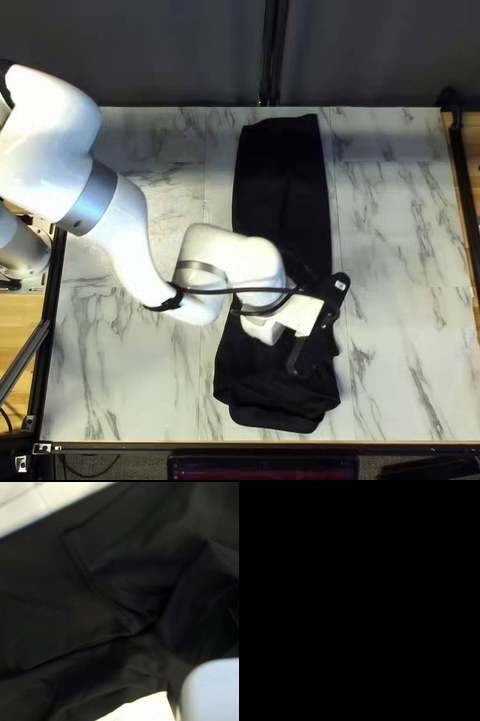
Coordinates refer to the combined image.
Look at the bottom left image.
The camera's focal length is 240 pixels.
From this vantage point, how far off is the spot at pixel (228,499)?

around 18.1 cm

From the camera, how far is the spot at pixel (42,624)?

around 24.7 cm

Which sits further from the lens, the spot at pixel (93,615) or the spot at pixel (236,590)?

the spot at pixel (93,615)

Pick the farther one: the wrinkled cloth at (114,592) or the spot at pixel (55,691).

the spot at pixel (55,691)

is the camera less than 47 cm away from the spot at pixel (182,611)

yep

